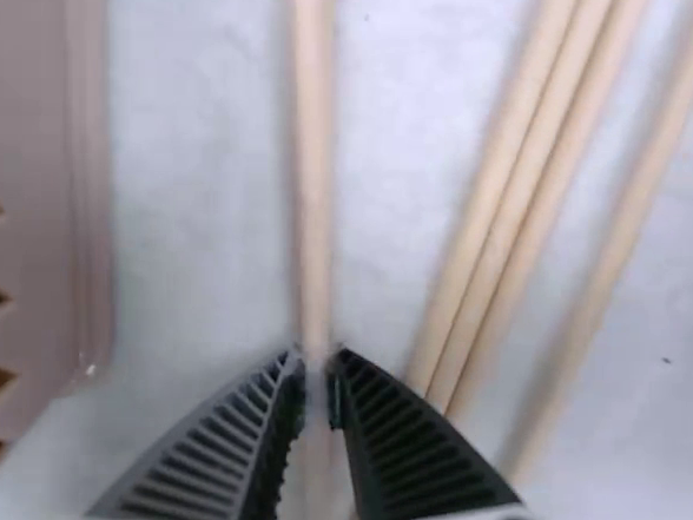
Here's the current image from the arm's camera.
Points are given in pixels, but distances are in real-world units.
<question>dist the spot at pixel (200, 354) to the spot at pixel (635, 152)? A rough figure will do.</question>
<answer>108 millimeters</answer>
<question>Along the viewing direction, how far away is the spot at pixel (635, 152)? A rough figure will do.</question>
<answer>109 millimeters</answer>
<question>Distance of the spot at pixel (507, 61) from the lens? A rough figure will do.</question>
<answer>106 millimeters</answer>
<question>I'm trying to figure out if the spot at pixel (158, 267) or the spot at pixel (376, 501) is closer to the camera. Which?</question>
<answer>The spot at pixel (376, 501)</answer>
<question>Range to the spot at pixel (13, 416)? A rough figure will do.</question>
<answer>99 millimeters</answer>
<question>the spot at pixel (314, 113) further from lens than the spot at pixel (200, 354)
Yes or no?</question>
<answer>No</answer>
